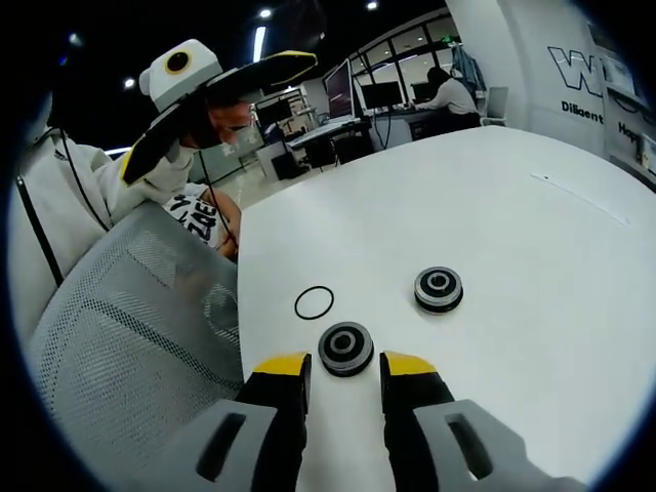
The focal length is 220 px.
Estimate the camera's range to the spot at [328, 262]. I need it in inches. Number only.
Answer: 10.4
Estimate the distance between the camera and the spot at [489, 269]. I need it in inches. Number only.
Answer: 7.0
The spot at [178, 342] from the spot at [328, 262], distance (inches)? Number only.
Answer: 7.8
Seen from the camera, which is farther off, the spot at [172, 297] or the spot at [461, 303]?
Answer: spot at [172, 297]
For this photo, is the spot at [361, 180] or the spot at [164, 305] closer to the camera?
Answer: spot at [164, 305]
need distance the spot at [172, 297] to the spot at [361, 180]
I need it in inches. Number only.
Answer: 16.3
